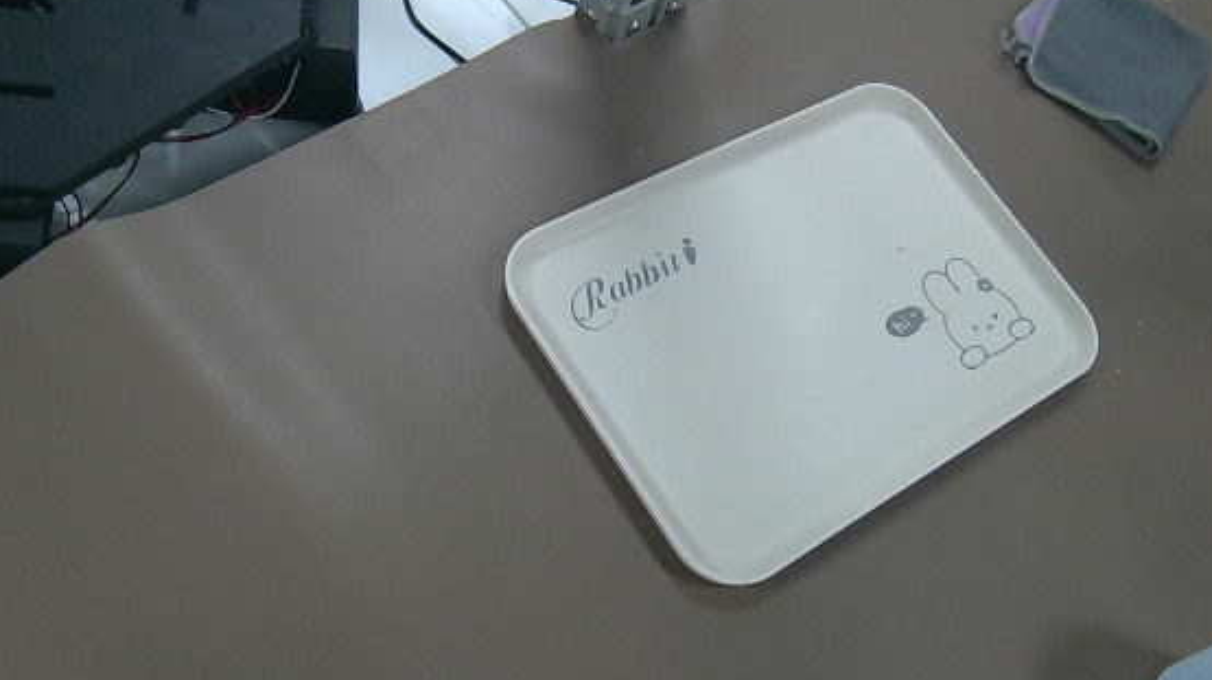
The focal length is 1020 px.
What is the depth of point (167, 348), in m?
0.488
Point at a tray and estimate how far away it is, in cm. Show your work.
Pixel: (793, 320)
Endpoints: (701, 156), (912, 481)
Apparent span = √((912 - 701)² + (481 - 156)²) = 387 px
Physical span ≈ 22.2 cm
Distance = focal length · physical span / apparent span = 1020 · 22.2 / 387 = 58.5 cm
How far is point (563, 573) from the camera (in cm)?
49.0
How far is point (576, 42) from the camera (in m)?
0.606
